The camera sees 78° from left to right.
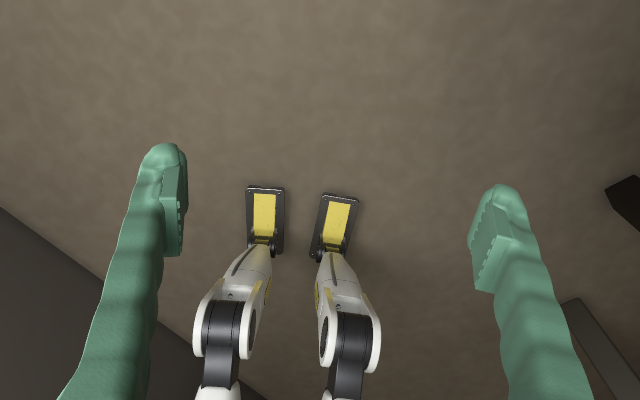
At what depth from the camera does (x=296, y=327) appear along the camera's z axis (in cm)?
138.8

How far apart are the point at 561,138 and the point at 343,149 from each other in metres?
0.552

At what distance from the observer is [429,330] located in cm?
138.4

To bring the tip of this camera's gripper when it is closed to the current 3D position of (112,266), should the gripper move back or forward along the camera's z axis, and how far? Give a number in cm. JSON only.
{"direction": "back", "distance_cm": 7.4}

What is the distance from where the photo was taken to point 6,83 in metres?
0.963

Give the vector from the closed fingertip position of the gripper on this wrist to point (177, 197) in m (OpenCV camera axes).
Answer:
(-0.055, 0.001, -0.040)

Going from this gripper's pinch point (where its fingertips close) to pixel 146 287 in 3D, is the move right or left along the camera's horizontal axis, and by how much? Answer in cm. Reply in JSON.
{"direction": "left", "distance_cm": 5.0}

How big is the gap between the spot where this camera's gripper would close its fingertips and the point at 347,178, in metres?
0.909

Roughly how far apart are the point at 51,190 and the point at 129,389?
1.265 m

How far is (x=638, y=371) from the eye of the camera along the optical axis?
58.17 inches

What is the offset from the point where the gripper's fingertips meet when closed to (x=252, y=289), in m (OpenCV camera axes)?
(-0.130, 0.166, 0.555)

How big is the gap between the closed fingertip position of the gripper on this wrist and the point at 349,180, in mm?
912

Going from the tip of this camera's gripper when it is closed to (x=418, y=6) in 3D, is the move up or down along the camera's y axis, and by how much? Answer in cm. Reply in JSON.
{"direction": "up", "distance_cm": 41.6}

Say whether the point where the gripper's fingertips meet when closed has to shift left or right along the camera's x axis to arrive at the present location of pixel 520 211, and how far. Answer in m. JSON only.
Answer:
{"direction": "right", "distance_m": 0.073}

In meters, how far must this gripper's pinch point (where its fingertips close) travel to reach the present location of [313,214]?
0.968

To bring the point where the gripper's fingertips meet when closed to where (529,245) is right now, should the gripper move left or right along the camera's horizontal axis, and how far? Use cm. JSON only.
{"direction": "right", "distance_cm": 6.7}

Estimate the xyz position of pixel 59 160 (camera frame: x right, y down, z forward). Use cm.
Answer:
(-69.8, -10.6, 106.8)

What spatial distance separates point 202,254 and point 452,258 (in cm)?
76.6

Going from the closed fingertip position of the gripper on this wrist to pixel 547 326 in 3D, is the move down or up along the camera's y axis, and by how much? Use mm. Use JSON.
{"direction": "down", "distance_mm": 35}

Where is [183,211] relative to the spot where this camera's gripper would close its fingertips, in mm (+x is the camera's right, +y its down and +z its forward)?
(-60, 6, -17)
